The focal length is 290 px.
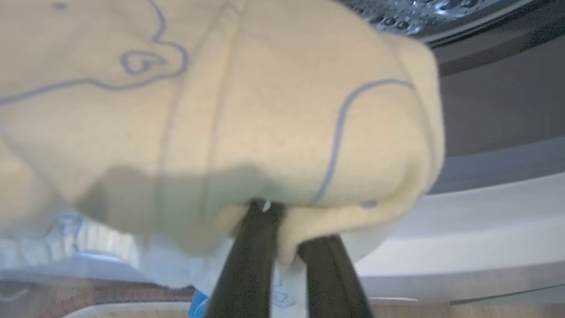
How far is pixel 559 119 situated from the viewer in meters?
0.089

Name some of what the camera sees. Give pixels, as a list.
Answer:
- garment [178, 98]

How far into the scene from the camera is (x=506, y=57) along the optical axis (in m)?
0.110

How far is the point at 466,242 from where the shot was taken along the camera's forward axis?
0.166 m

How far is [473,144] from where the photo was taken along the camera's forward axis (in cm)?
10.2

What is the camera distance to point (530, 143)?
0.302ft

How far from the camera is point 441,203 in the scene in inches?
6.14

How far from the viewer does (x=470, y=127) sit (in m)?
0.105
